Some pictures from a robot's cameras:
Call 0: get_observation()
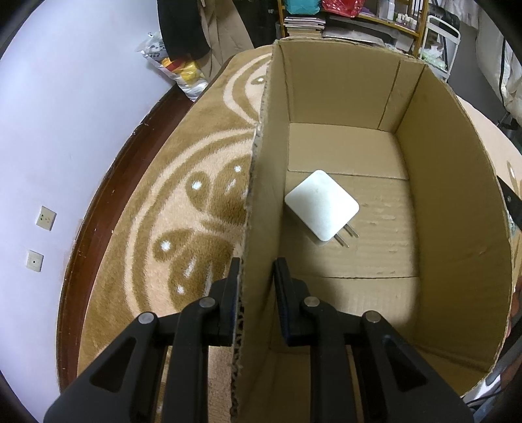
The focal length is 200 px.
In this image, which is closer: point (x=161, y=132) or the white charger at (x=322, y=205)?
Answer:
The white charger at (x=322, y=205)
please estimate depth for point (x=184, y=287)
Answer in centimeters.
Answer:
Roughly 18.2 centimeters
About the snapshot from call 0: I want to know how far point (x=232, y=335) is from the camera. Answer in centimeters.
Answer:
Roughly 6.3 centimeters
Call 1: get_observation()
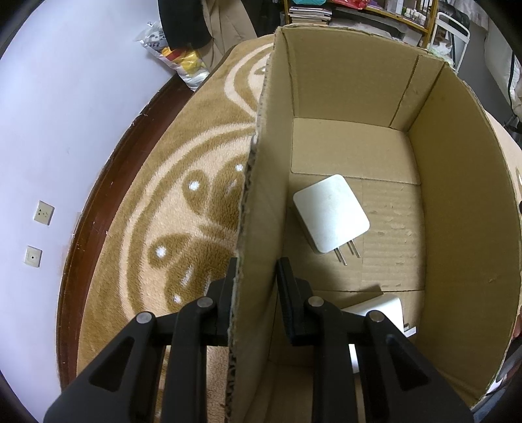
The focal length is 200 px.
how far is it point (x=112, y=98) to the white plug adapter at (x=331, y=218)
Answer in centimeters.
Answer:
Roughly 100.6 centimeters
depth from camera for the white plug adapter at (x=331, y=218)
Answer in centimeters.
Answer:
Roughly 13.7 centimeters
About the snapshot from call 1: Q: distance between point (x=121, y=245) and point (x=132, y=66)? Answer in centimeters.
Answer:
Roughly 93.5 centimeters
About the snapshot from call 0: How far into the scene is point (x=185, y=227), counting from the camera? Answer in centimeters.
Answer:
Roughly 20.5 centimeters
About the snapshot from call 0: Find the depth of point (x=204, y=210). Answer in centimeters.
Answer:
Roughly 21.0 centimeters
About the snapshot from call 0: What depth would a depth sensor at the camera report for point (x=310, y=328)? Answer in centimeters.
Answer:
Roughly 6.6 centimeters
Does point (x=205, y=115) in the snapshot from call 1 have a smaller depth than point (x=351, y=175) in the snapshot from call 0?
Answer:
No
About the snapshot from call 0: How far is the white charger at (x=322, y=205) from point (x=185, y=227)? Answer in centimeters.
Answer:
Roughly 13.9 centimeters
